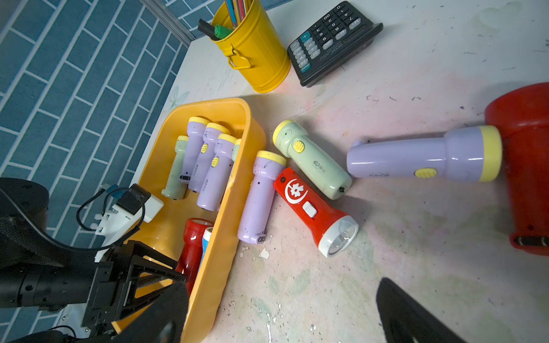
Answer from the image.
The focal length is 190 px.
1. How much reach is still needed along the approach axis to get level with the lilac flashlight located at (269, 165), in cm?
Close to 18.5 cm.
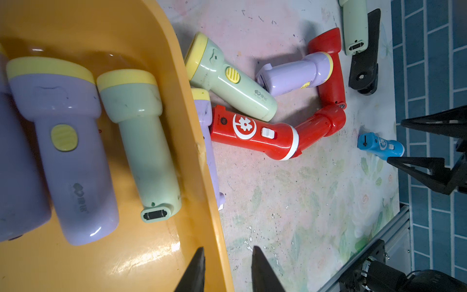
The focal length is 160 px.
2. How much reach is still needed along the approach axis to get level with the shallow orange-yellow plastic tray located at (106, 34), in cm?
Close to 10.4 cm.
